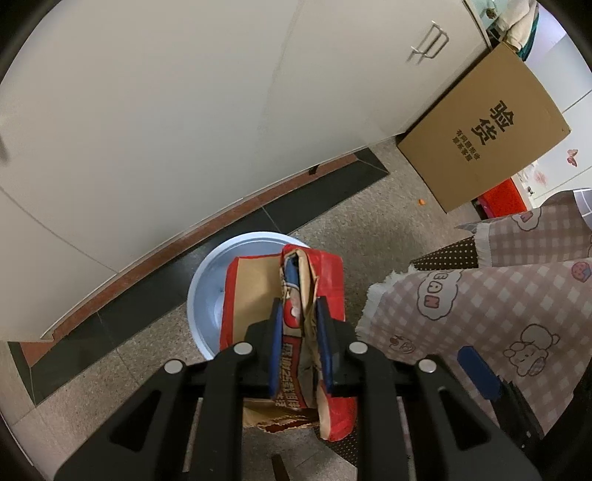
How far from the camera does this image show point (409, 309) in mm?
274

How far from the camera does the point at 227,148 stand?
1.146 feet

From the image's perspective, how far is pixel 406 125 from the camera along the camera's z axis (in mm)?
866

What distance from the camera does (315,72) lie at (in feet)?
0.928

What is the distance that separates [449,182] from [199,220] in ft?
3.488

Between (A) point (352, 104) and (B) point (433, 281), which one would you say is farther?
(A) point (352, 104)

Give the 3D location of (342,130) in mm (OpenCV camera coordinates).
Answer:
(123, -323, 560)

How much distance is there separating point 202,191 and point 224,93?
0.743ft

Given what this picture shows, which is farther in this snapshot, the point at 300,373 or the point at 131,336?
the point at 131,336

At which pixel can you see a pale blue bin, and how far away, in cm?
[207, 296], 37.2 cm

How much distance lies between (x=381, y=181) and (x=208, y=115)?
0.789m

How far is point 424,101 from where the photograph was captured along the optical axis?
669 millimetres

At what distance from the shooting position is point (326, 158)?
70.3 cm

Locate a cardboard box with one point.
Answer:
(485, 133)

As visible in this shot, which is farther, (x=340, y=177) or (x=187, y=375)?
(x=340, y=177)

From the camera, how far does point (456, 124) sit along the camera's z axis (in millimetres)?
700

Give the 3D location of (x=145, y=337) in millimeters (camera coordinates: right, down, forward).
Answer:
(-401, 237, 464)

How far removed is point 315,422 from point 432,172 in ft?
3.789

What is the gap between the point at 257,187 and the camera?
577 millimetres
